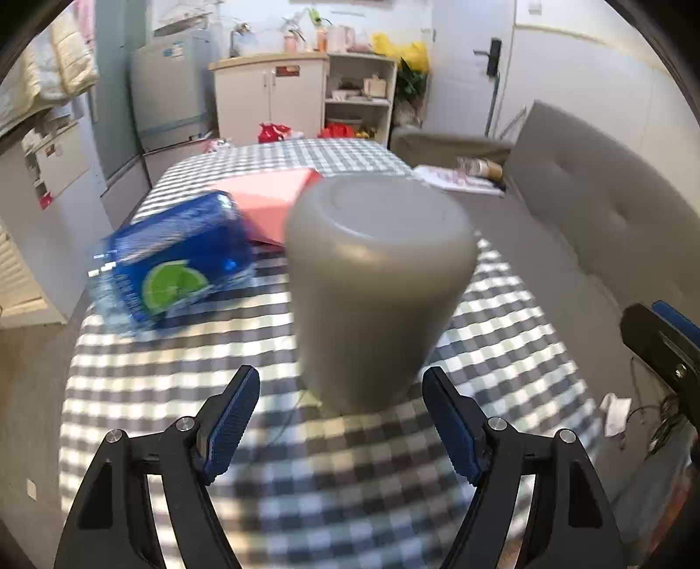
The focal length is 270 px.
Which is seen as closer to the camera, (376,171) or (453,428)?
(453,428)

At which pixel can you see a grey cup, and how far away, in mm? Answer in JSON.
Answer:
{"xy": [376, 289], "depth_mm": 69}

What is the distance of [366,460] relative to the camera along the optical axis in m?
0.118

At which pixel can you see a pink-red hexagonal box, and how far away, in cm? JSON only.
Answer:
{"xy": [271, 197], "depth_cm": 17.4}

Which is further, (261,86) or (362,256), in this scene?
(261,86)

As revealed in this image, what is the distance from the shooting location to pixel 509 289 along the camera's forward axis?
201 millimetres

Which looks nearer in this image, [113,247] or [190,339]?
[113,247]

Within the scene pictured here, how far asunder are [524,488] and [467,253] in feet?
0.472

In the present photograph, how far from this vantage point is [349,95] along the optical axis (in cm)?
152.3

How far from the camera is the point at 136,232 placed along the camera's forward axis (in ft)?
0.412

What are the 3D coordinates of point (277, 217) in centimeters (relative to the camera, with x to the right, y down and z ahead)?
(-4.4, -5.8, 18.0)

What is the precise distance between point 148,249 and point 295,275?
0.349ft

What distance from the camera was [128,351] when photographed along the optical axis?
0.146 meters

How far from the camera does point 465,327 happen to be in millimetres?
175

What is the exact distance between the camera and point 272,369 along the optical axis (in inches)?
5.94

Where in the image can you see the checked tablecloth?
(219, 385)

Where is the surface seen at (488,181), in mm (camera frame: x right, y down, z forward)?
(607, -481, 903)

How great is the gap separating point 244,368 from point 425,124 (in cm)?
225.7

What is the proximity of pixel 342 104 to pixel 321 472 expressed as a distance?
6.869ft

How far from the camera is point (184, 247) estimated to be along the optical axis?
136 millimetres
